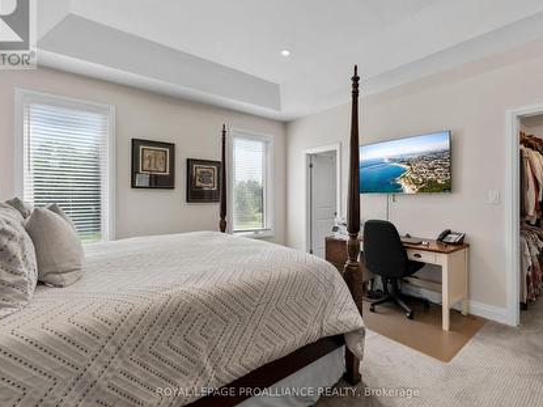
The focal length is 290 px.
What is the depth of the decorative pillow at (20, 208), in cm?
154.2
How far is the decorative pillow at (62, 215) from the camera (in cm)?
173.1
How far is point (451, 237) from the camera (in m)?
2.99
